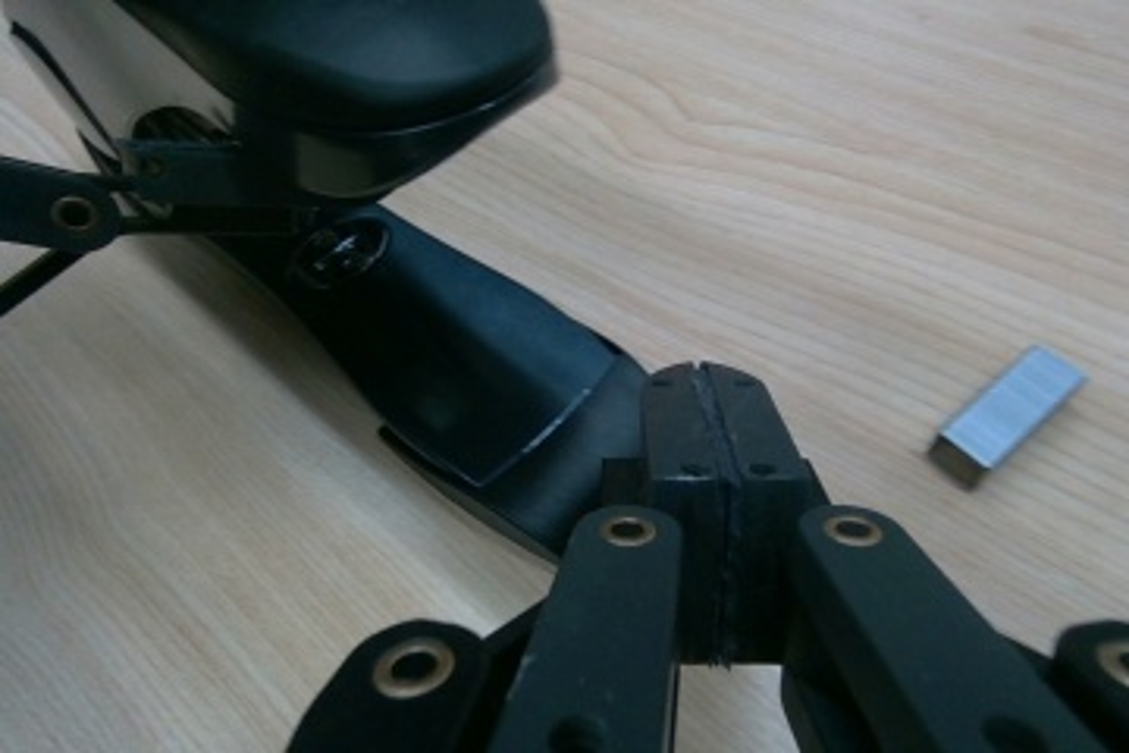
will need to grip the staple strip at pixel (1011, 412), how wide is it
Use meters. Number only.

0.013

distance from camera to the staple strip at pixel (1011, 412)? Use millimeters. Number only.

144

